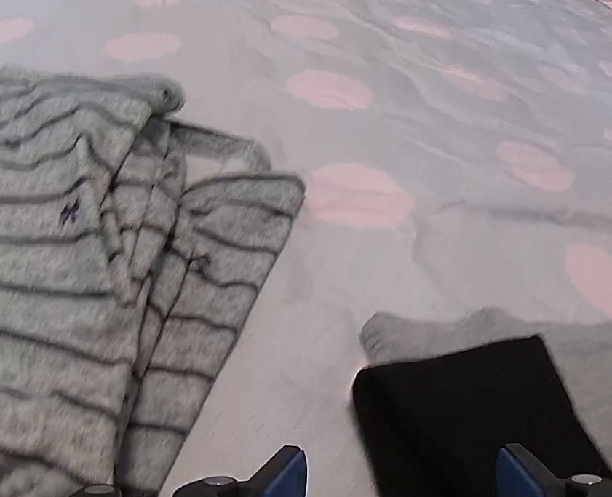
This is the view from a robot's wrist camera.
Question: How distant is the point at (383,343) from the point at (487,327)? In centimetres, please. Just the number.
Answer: 6.2

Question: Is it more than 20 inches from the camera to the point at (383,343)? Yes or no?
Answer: no

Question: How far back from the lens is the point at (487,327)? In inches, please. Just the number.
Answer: 10.8

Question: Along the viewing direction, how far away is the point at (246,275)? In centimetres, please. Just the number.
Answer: 26.1

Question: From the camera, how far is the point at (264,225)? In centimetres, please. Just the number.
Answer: 28.5

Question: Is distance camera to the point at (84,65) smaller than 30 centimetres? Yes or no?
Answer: no

